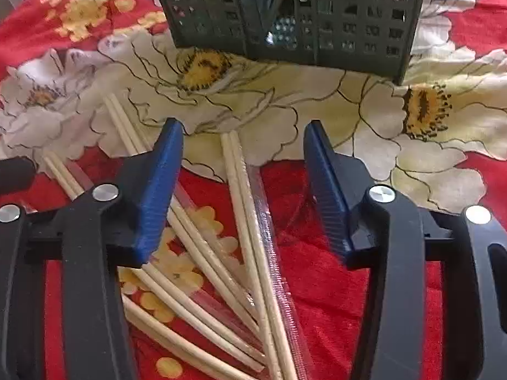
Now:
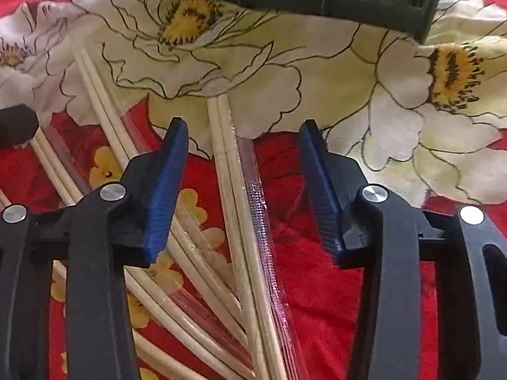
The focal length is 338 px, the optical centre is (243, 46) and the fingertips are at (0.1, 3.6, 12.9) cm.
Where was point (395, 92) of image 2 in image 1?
[375, 126]
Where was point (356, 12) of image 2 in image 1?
[343, 61]
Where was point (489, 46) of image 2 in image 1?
[456, 84]
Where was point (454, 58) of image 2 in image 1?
[424, 96]
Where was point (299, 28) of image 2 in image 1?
[295, 77]
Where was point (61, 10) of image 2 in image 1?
[89, 58]
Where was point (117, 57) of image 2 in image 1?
[142, 100]
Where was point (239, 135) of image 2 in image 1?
[248, 163]
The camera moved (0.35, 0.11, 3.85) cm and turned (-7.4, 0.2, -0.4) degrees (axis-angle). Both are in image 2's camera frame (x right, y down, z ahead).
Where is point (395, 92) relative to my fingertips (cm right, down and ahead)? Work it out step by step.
In image 1: (375, 126)
Lens distortion: large, but it mostly cancels out here
Corrected for the turn = (375, 126) rotated by (7.4, -0.2, 0.4) degrees = (370, 82)
Disparity in x = 370 - 395 = -25 px
Pixels from centre = 370 - 243 = 127 px
Depth = (focal length · move right - pixels from centre · move ahead) / disparity = (338 · 0.35 - 127 · 3.85) / (-25) = (118.3 - 488.95) / (-25) = -370.65 / (-25) = 14.8 cm
Right of the camera ≈ 7.3 cm
Down from the camera ≈ 2.2 cm
From the fingertips = (right, down, depth) - fingertips = (7.3, 2.2, 14.8) - (0.1, 3.6, 12.9) = (7.2, -1.4, 1.9) cm
Is that point where the fingertips would close? no
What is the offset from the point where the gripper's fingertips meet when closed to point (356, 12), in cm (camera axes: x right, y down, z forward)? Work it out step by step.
In image 1: (343, 61)
Lens distortion: too large to triangulate
Depth ≈ 17.2 cm
Right of the camera ≈ 6.0 cm
Down from the camera ≈ -1.8 cm
From the fingertips = (right, down, depth) - fingertips = (6.0, -1.8, 17.2) - (0.1, 3.6, 12.9) = (5.9, -5.4, 4.3) cm
Is that point where the fingertips would close? no
